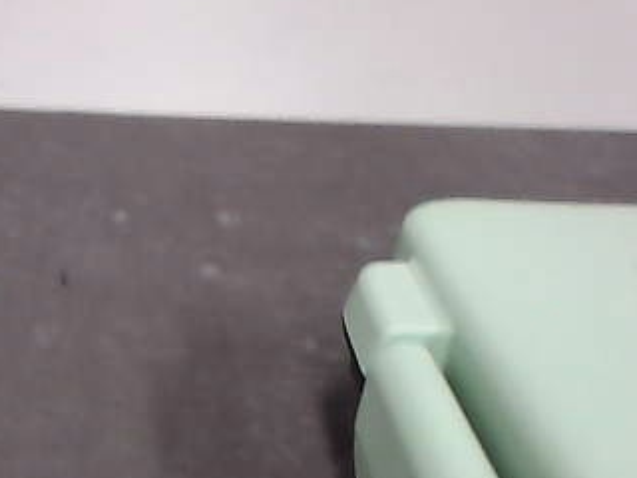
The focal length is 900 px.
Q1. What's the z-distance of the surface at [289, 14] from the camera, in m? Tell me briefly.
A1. It's about 0.693 meters away.

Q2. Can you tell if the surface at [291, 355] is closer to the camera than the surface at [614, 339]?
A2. nope

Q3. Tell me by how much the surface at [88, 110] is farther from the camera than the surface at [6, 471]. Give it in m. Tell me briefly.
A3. Close to 0.381 meters.

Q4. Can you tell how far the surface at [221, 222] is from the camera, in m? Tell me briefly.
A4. 0.536 meters, roughly.

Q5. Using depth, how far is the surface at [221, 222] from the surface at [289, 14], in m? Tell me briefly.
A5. They're about 0.223 meters apart.

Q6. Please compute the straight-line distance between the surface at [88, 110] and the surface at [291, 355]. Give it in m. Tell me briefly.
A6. It comes to 0.361 meters.

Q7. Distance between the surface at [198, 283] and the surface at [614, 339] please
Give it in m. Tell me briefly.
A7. roughly 0.240 meters

